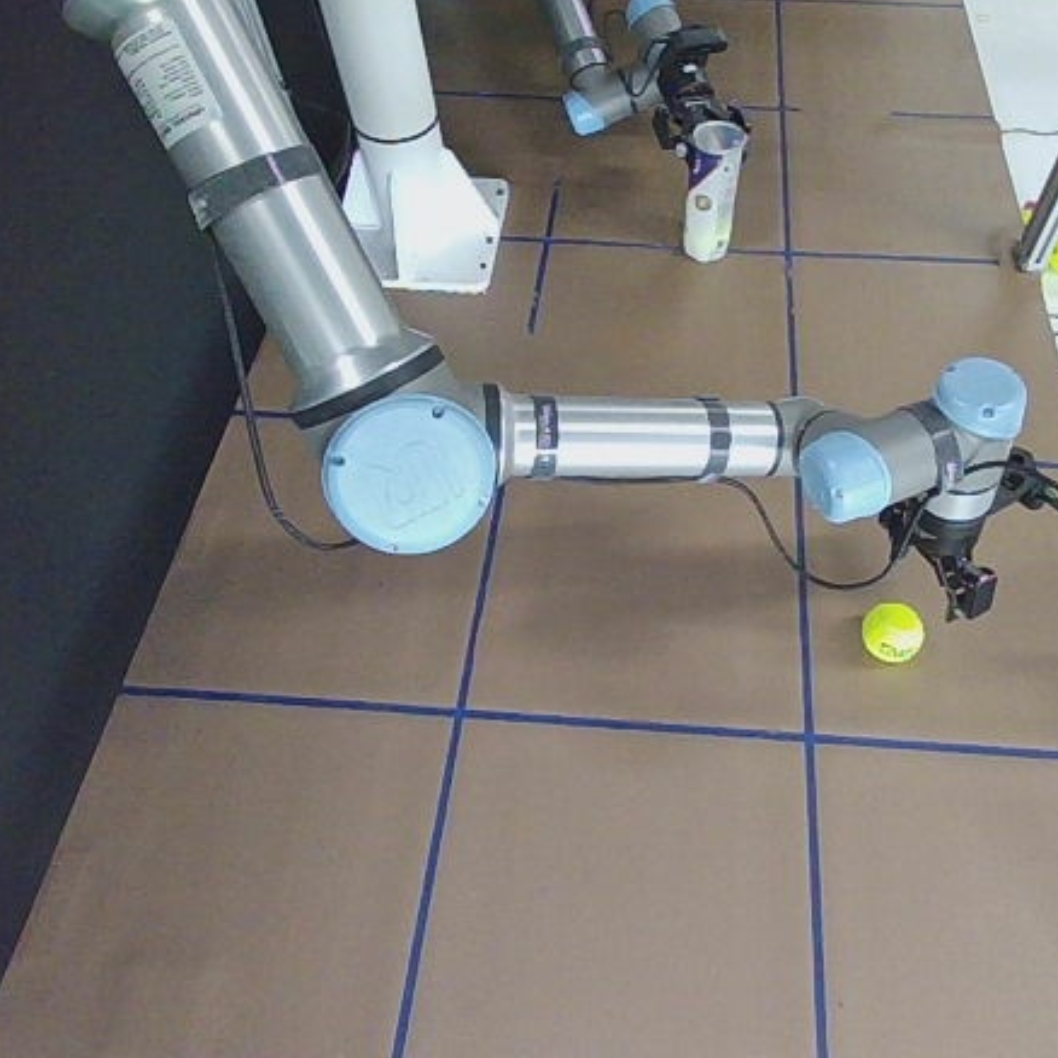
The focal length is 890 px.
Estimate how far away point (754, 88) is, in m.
1.738
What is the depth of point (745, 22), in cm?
187.2
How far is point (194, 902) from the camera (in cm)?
91.2
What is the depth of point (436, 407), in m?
0.606
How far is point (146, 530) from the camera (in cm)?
124.0
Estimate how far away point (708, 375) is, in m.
1.310
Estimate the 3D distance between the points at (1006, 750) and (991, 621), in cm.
15.6
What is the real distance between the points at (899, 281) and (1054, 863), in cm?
86.6
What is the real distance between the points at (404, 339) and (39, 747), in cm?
80.0
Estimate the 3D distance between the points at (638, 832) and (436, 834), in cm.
21.6
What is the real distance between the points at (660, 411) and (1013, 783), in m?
0.579
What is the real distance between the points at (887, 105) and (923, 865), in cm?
136.5
